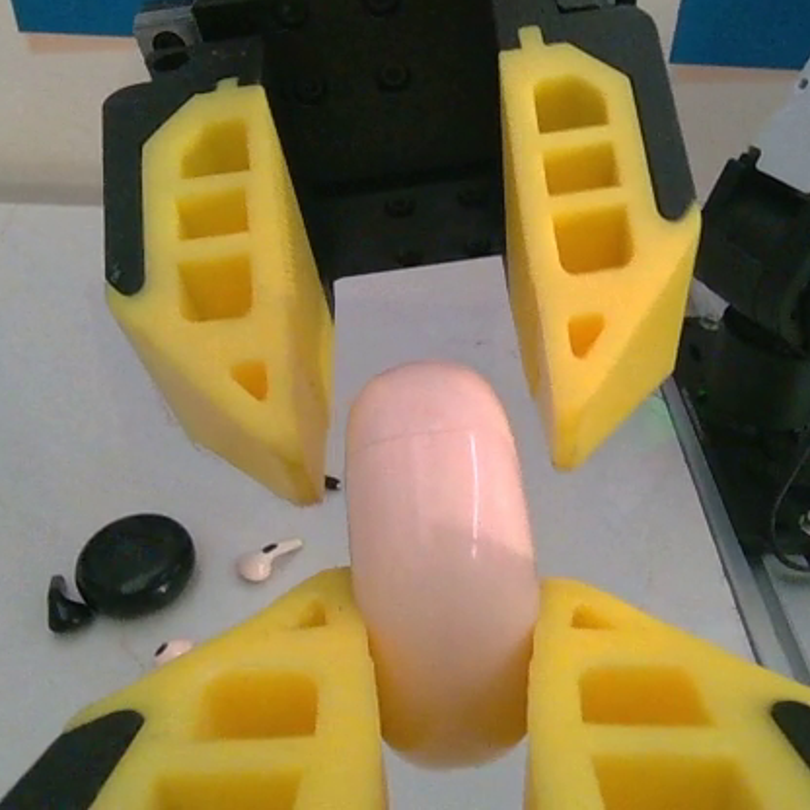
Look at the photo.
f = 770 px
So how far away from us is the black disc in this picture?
Approx. 13 inches.
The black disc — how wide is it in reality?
Approx. 2 inches.
